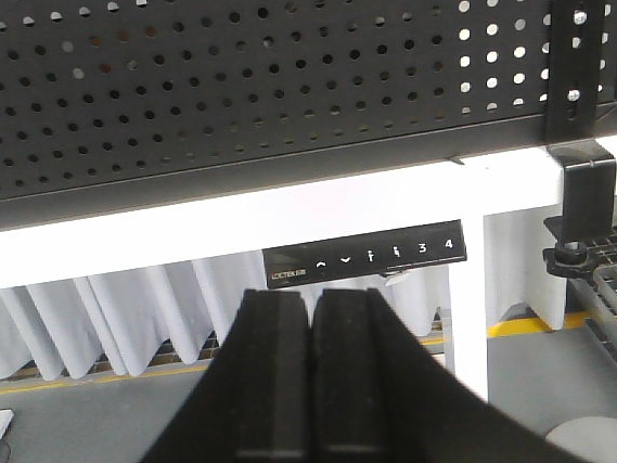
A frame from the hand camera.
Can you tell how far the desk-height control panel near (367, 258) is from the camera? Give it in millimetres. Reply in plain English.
From the lens, the desk-height control panel near (367, 258) is about 343 millimetres away.
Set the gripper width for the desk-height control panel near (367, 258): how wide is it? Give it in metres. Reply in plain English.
The width across the desk-height control panel near (367, 258) works out to 0.026 metres.
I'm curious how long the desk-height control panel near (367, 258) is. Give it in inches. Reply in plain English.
The span of the desk-height control panel near (367, 258) along its longest direction is 5.0 inches.
